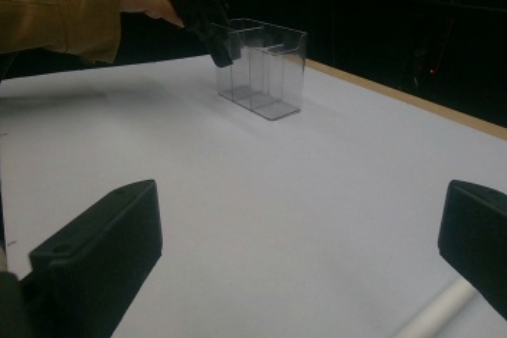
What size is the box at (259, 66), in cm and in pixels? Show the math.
Physical size ≈ 11.3 cm
Edges: (256, 113), (263, 24)
Apparent size = √((263 - 256)² + (113 - 24)²) = 89 px
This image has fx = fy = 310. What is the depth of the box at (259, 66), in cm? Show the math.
Distance = focal length × physical size / apparent size = 310 × 11.3 / 89 = 39.4 cm
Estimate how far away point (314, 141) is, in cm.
36.9
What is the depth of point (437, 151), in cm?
35.7
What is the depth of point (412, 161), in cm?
33.8
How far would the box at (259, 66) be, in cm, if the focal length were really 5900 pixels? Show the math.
Distance = focal length × physical size / apparent size = 5900 × 11.3 / 89 = 749.1 cm
